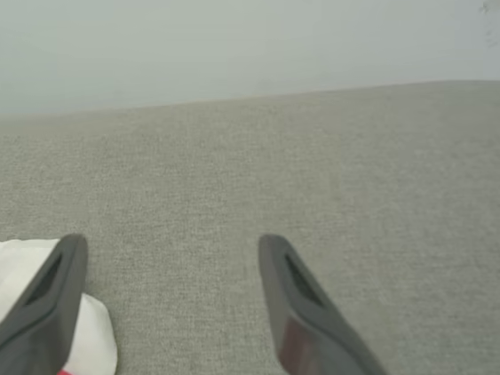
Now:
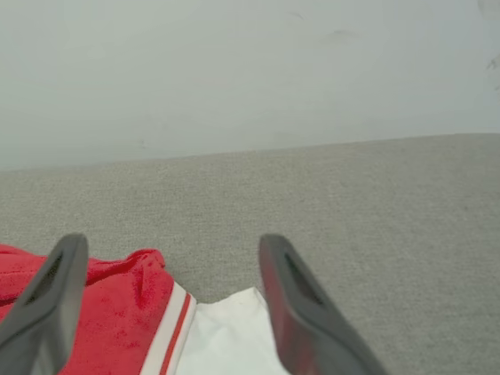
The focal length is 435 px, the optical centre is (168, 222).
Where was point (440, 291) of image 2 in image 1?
[426, 243]
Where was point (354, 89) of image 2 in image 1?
[340, 34]
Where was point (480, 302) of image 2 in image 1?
[467, 253]
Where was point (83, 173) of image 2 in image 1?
[51, 124]
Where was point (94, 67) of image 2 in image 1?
[62, 8]
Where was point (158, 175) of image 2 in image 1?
[131, 125]
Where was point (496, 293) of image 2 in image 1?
[484, 244]
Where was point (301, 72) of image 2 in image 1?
[284, 15]
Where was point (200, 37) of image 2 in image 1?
out of view
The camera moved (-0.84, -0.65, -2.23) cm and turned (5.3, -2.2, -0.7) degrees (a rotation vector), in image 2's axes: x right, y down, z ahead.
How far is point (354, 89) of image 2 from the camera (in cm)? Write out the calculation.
Same point in image 1: (340, 34)
Lens distortion: small
Without the rotation = (340, 34) rotated by (-5.3, 2.2, 0.7) degrees = (355, 80)
Parallax in y = 80 - 89 = -9 px, too small to triangulate
Depth ~ 56.7 cm
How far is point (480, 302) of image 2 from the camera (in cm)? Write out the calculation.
Same point in image 1: (467, 253)
Lens distortion: too large to triangulate
Depth ~ 25.8 cm
